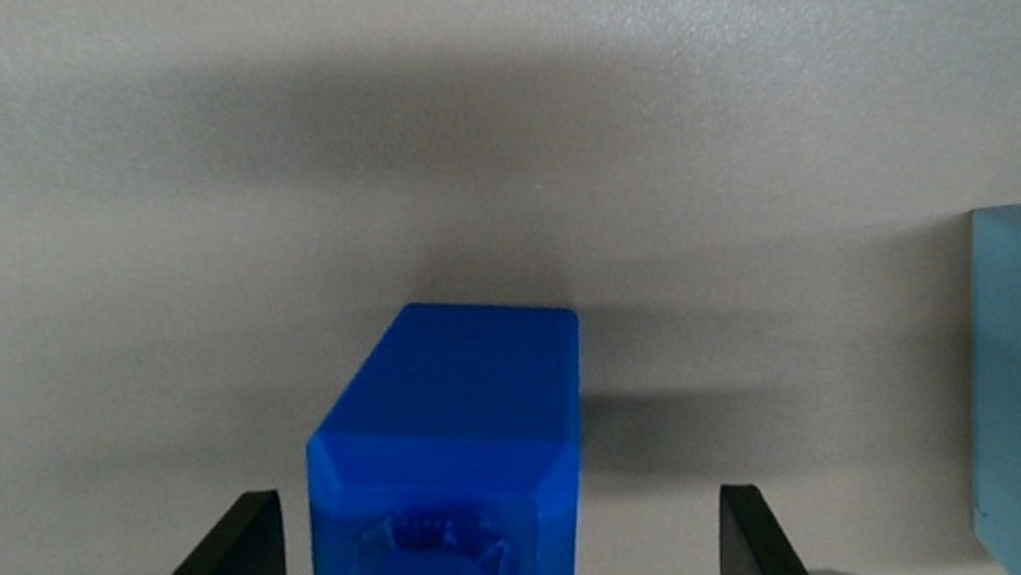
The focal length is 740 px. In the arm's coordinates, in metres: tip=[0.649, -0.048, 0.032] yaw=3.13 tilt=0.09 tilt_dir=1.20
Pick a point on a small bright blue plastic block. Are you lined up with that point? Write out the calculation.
Small bright blue plastic block: pixel (445, 453)
Going straight down, the gripper lands at: (508, 482)
Offset right in the image ≈ -0.006 m
Offset up in the image ≈ 0.025 m
Image right, in the arm's axes = (cos(yaw), sin(yaw)) = (cos(3.13), sin(3.13)) = (-1.000, 0.012)
Image up, in the arm's axes = (-sin(yaw), cos(yaw)) = (-0.012, -1.000)
Move = offset right × image right + offset up × image up = -0.006 × (-1.000, 0.012) + 0.025 × (-0.012, -1.000) = (0.006, -0.025) m
Target = tip + move = (0.649, -0.048) + (0.006, -0.025) = (0.655, -0.073) m
Distance to move = √(0.006² + (-0.025)²) = 0.026 m
Lined up (within 0.02 m)? 0.026 ≥ 0.02, so no
